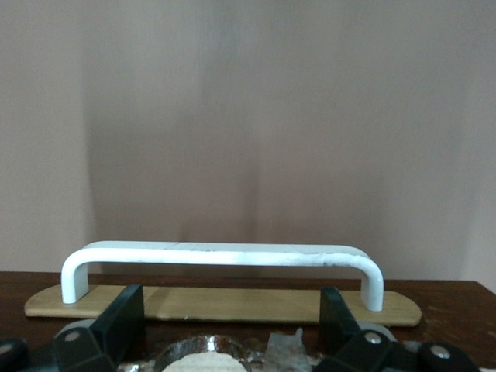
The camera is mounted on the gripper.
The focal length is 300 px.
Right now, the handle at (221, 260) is 2.5 cm from the gripper tips.
